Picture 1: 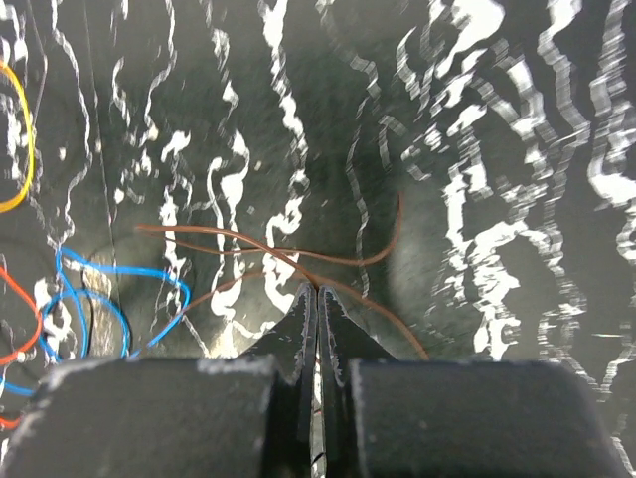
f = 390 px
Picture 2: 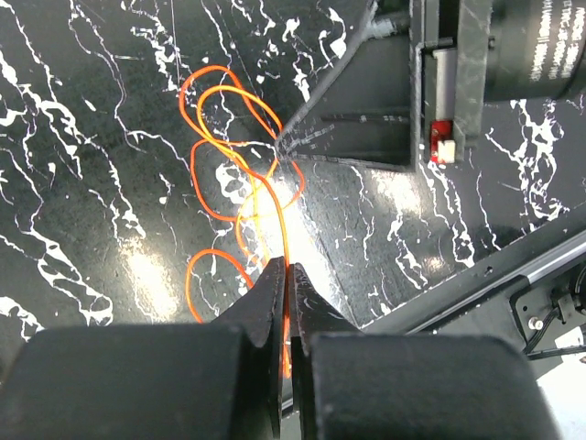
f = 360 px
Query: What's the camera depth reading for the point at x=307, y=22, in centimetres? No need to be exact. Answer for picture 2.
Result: Roughly 32 centimetres from the viewpoint.
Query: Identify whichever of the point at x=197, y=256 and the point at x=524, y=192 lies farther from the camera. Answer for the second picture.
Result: The point at x=524, y=192 lies farther out.
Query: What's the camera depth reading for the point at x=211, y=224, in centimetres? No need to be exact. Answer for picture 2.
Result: 32 centimetres.
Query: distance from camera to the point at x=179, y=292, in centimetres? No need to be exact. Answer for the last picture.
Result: 32 centimetres or so.
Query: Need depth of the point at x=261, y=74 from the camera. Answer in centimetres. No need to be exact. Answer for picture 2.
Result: Depth: 32 centimetres.
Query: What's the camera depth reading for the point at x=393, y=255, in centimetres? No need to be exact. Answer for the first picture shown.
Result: 25 centimetres or so.
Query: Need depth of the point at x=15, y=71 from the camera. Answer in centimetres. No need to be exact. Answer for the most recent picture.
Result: Its depth is about 28 centimetres.
